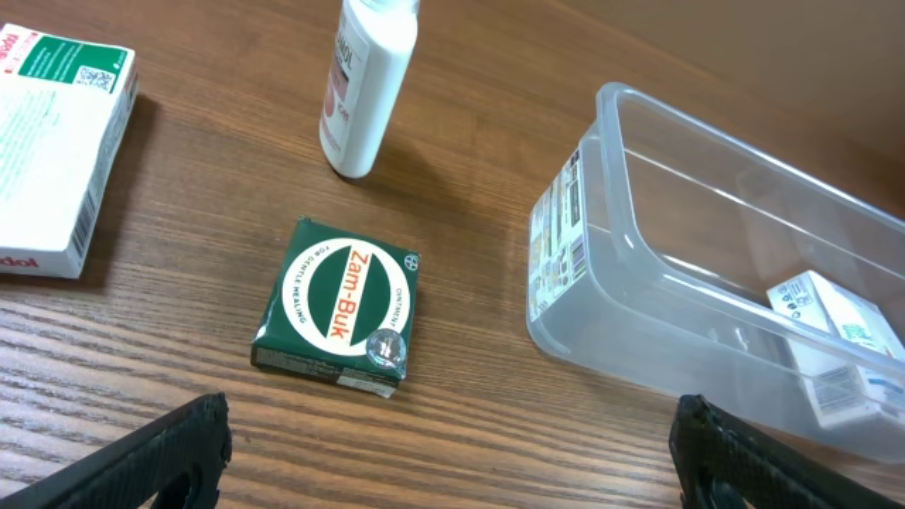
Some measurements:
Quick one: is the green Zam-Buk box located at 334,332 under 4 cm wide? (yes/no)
No.

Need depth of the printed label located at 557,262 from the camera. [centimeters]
23.6

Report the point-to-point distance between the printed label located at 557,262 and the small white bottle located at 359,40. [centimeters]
14.1

